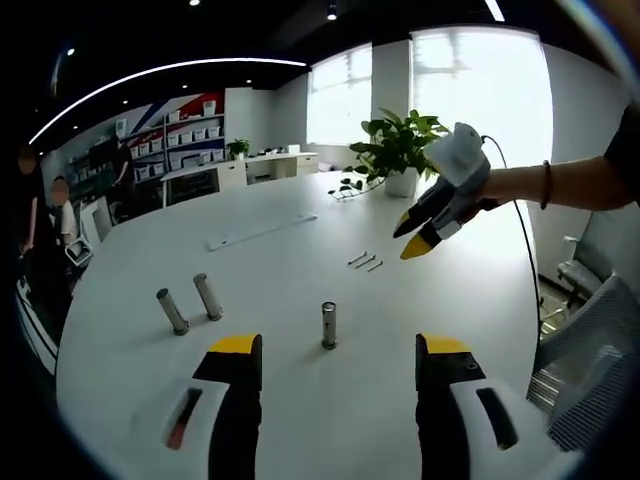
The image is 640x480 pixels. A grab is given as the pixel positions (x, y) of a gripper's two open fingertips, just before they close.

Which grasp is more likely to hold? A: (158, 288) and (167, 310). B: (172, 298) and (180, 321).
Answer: B

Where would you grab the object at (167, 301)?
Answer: [[157, 319], [185, 302]]

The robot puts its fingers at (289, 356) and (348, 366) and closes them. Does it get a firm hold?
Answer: No

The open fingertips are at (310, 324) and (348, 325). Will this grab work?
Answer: Yes

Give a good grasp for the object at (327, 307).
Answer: [[315, 331], [342, 320]]

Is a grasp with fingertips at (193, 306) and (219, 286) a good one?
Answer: Yes

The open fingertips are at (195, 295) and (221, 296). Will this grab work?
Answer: Yes

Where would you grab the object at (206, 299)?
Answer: [[195, 295], [220, 297]]

